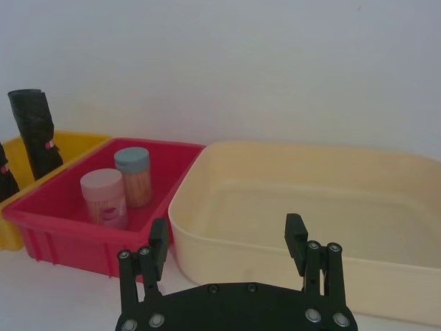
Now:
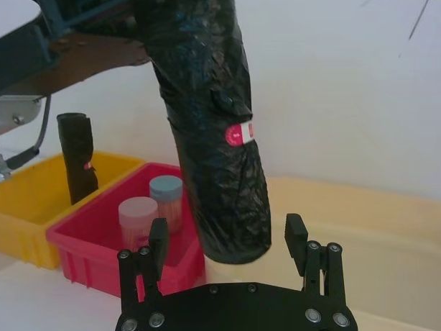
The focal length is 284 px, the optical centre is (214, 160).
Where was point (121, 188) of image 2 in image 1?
[86, 164]
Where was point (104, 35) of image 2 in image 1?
moved
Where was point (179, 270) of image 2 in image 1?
[144, 235]
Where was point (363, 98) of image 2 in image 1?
[326, 57]
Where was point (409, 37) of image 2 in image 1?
out of view
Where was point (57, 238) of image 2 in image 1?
[16, 216]
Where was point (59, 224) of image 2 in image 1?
[18, 201]
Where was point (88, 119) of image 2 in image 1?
[44, 94]
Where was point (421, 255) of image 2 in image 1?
[386, 207]
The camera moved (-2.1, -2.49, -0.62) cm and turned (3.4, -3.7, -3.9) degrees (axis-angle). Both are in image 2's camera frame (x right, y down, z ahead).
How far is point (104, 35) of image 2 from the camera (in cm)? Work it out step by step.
Same point in image 1: it moved, so can't triangulate
Depth ~ 13.7 cm
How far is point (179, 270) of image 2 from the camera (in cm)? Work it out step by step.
Same point in image 1: (144, 235)
Lens distortion: small
Corrected for the turn = (144, 235) rotated by (-3.4, 3.7, 3.9) degrees = (157, 248)
Disparity in x = 157 - 179 = -22 px
Pixels from centre = 157 - 214 = -57 px
Depth = (focal length * move right - pixels from centre * move ahead) / disparity = (284 * (-2.1) - (-57) * (-0.62)) / (-22) = (-596.4 - 35.34) / (-22) = -631.74 / (-22) = 28.7 cm
